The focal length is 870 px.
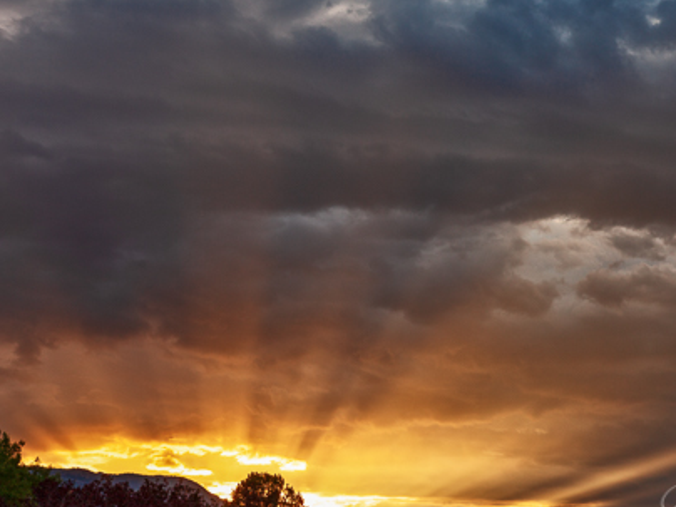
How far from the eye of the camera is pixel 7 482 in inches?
2376

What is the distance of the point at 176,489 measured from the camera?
46.7 metres

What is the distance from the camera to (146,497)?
43.6 m

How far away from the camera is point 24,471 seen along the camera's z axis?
64.2m

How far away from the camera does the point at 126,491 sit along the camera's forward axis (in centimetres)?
4299

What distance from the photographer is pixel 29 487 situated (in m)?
59.9

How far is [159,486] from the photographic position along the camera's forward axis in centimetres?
5070
